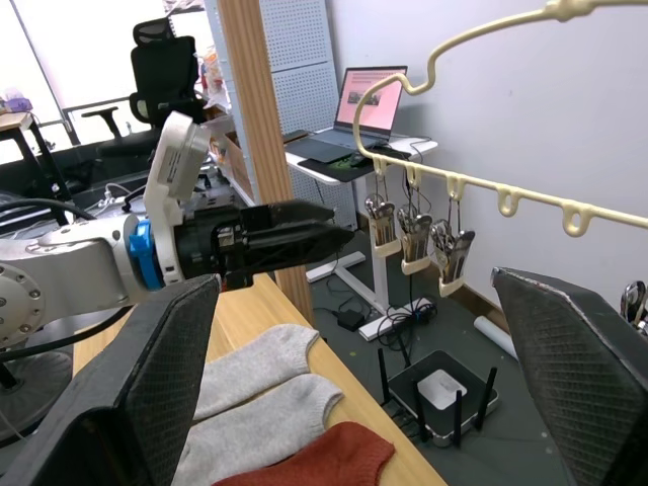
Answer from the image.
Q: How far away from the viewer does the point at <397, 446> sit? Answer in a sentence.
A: In camera coordinates, the point at <397, 446> has a depth of 365 millimeters.
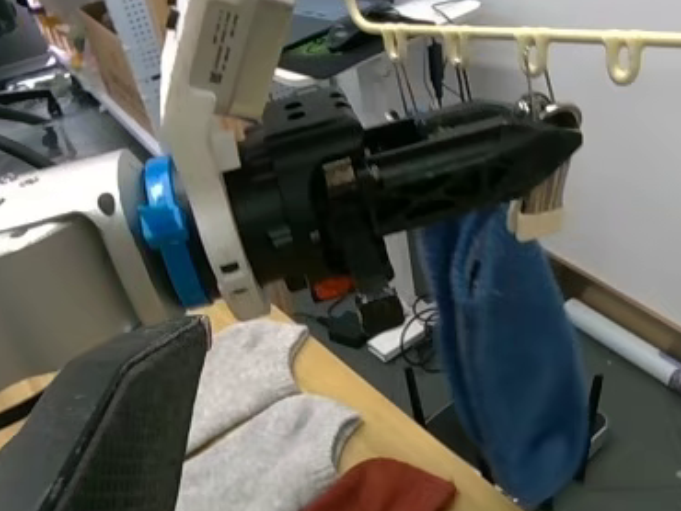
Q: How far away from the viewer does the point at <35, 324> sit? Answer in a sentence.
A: In camera coordinates, the point at <35, 324> has a depth of 222 millimeters.
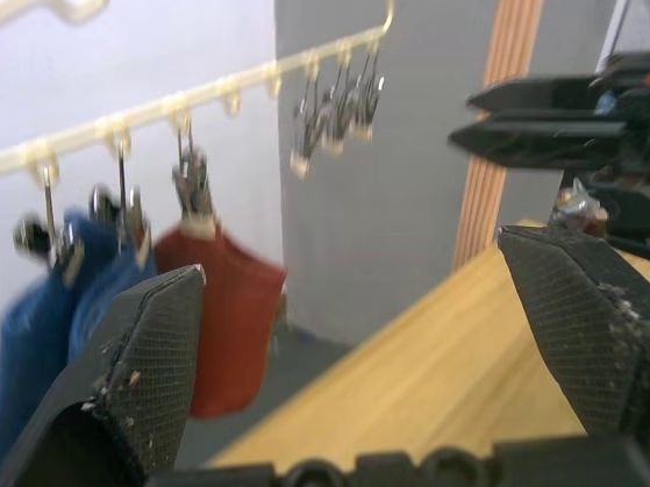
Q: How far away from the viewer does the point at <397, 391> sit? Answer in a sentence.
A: In camera coordinates, the point at <397, 391> has a depth of 411 millimeters.
